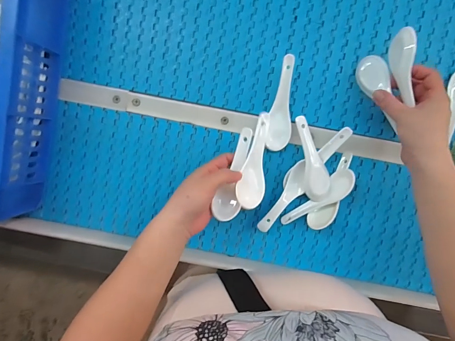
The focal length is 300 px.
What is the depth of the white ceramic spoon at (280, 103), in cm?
42.9
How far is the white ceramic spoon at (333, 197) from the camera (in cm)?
44.9
